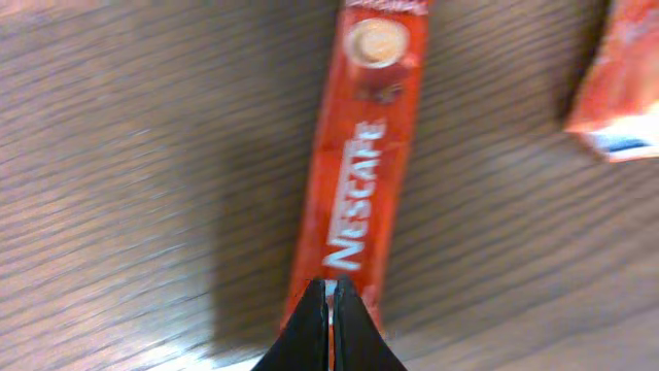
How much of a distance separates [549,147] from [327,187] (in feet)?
0.276

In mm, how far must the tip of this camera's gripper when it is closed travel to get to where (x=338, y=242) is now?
20

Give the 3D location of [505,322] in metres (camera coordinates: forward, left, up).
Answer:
(0.117, -0.063, -0.049)

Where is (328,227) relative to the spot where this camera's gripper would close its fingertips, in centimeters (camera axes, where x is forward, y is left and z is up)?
(1.0, -0.1, 2.1)

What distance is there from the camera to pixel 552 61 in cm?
12.4

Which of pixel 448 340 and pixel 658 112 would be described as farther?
pixel 448 340

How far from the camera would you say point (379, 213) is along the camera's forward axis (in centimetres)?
10.6

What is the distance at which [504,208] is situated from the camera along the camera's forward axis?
4.70 inches

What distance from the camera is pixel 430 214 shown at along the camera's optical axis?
0.386ft

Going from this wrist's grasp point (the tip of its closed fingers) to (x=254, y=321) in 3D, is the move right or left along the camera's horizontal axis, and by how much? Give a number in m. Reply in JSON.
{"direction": "left", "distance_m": 0.024}

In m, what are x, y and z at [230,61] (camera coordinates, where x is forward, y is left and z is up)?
(0.117, 0.034, 0.043)

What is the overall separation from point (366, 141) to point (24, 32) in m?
0.122

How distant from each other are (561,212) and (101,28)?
0.176m

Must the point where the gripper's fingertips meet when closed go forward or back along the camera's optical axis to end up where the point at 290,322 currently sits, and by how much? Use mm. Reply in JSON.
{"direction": "back", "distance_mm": 23}

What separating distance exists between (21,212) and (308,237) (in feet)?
0.313

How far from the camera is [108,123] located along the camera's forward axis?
11.3 cm

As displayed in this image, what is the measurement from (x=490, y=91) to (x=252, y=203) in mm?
95

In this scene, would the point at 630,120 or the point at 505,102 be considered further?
the point at 505,102

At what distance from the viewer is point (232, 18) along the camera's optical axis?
0.118 metres

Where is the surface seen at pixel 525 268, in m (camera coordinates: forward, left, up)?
(0.119, -0.071, -0.030)

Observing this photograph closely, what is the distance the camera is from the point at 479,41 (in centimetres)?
12.3

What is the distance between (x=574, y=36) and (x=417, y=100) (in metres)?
0.066

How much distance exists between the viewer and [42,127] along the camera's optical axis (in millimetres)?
111

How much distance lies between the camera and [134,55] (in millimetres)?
115

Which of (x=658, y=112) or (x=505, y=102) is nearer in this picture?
(x=658, y=112)
